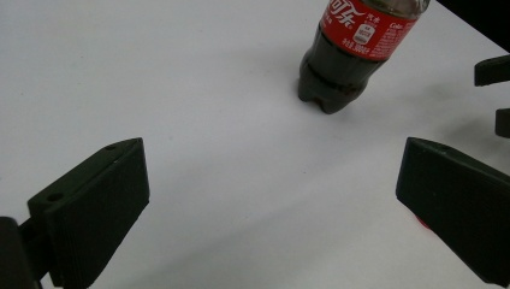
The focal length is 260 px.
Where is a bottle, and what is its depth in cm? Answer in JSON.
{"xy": [363, 28], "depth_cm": 17.4}
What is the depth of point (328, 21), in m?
0.190
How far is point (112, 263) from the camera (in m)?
0.140
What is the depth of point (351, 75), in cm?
20.4
